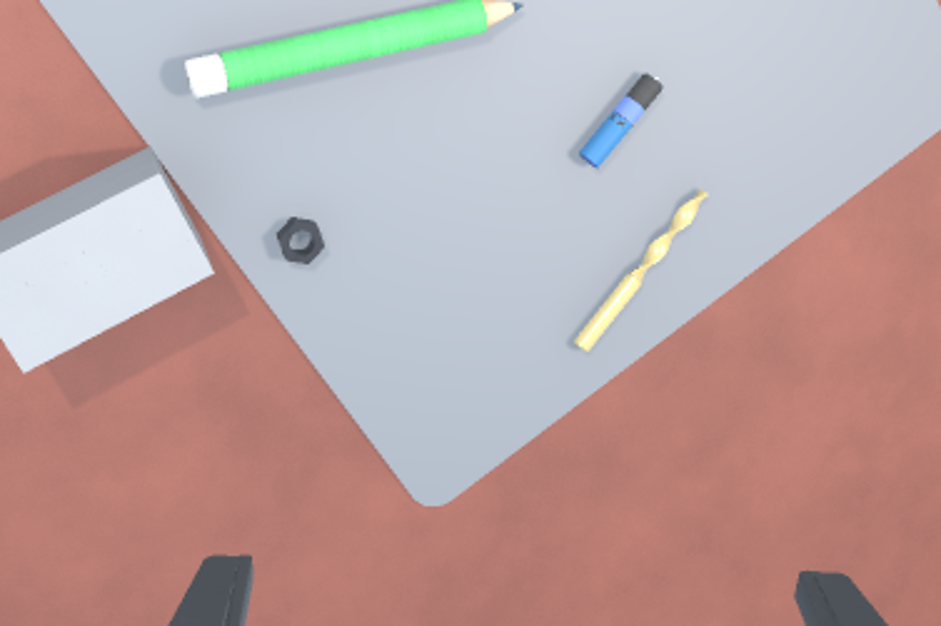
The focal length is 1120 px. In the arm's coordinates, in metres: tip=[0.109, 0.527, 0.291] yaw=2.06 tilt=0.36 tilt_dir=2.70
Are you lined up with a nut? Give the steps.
Nut: at (308, 250)
Spot straight below the gripper: (227, 138)
Error right in the picture ~ 0.031 m
Error up in the picture ~ -0.046 m
Picture right, in the arm's axes = (cos(yaw), sin(yaw)) = (cos(2.06), sin(2.06)) = (-0.470, 0.883)
Picture up, in the arm's axes = (-sin(yaw), cos(yaw)) = (-0.883, -0.470)
Move = error right * picture right + error up * picture up = 0.031 * (-0.470, 0.883) + (-0.046) * (-0.883, -0.470) = (0.026, 0.049) m
New position = tip + move = (0.109, 0.527) + (0.026, 0.049) = (0.135, 0.576) m
Distance to move = sqrt(0.026**2 + 0.049**2) = 0.055 m
Lined up (within 0.02 m)? 0.055 >= 0.02, so no
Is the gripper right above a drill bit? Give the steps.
Drill bit: at (637, 275)
Spot straight below the gripper: (227, 138)
Error right in the picture ~ 0.177 m
Error up in the picture ~ -0.065 m
Picture right, in the arm's axes = (cos(yaw), sin(yaw)) = (cos(2.06), sin(2.06)) = (-0.470, 0.883)
Picture up, in the arm's axes = (-sin(yaw), cos(yaw)) = (-0.883, -0.470)
Move = error right * picture right + error up * picture up = 0.177 * (-0.470, 0.883) + (-0.065) * (-0.883, -0.470) = (-0.026, 0.187) m
New position = tip + move = (0.109, 0.527) + (-0.026, 0.187) = (0.083, 0.714) m
Distance to move = sqrt((-0.026)**2 + 0.187**2) = 0.189 m
Lined up (within 0.02 m)? 0.189 >= 0.02, so no
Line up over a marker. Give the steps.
Marker: at (343, 46)
Spot straight below the gripper: (227, 138)
Error right in the picture ~ 0.042 m
Error up in the picture ~ 0.037 m
Picture right, in the arm's axes = (cos(yaw), sin(yaw)) = (cos(2.06), sin(2.06)) = (-0.470, 0.883)
Picture up, in the arm's axes = (-sin(yaw), cos(yaw)) = (-0.883, -0.470)
Move = error right * picture right + error up * picture up = 0.042 * (-0.470, 0.883) + 0.037 * (-0.883, -0.470) = (-0.052, 0.020) m
New position = tip + move = (0.109, 0.527) + (-0.052, 0.020) = (0.057, 0.547) m
Distance to move = sqrt((-0.052)**2 + 0.020**2) = 0.056 m
Lined up already (within 0.02 m)? 0.056 >= 0.02, so no
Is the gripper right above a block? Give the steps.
Block: at (86, 260)
Spot straight below the gripper: (227, 138)
Error right in the picture ~ -0.053 m
Error up in the picture ~ -0.032 m
Picture right, in the arm's axes = (cos(yaw), sin(yaw)) = (cos(2.06), sin(2.06)) = (-0.470, 0.883)
Picture up, in the arm's axes = (-sin(yaw), cos(yaw)) = (-0.883, -0.470)
Move = error right * picture right + error up * picture up = -0.053 * (-0.470, 0.883) + (-0.032) * (-0.883, -0.470) = (0.053, -0.032) m
New position = tip + move = (0.109, 0.527) + (0.053, -0.032) = (0.162, 0.495) m
Distance to move = sqrt(0.053**2 + (-0.032)**2) = 0.062 m
Lined up (within 0.02 m)? 0.062 >= 0.02, so no
